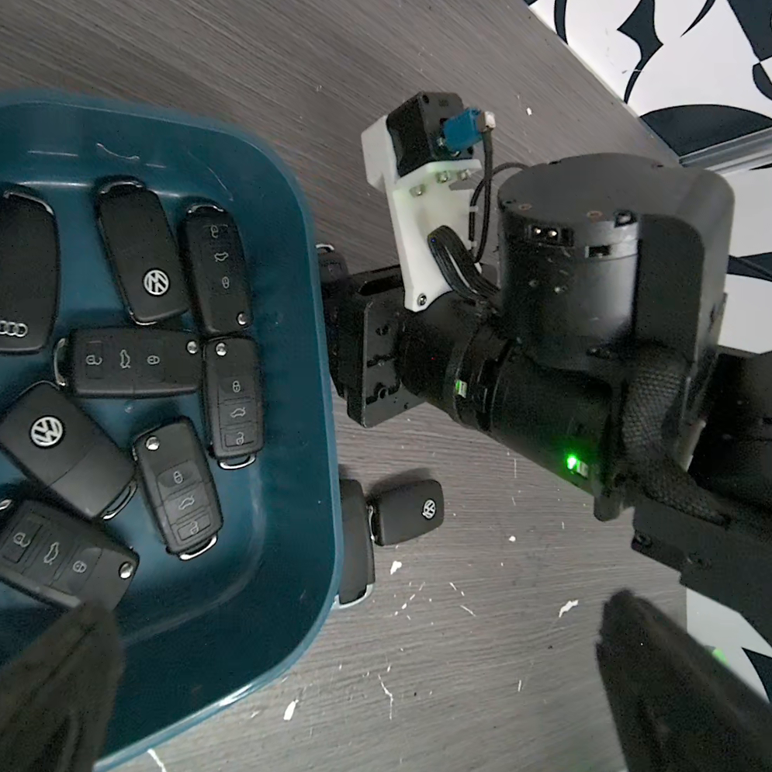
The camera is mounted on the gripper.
What forward distance along the approach axis separates the fingertips from the dark teal storage box at pixel (x=208, y=614)? [inches]
Answer: 4.8 inches forward.
The dark teal storage box at pixel (x=208, y=614) left of the gripper?
Answer: Yep
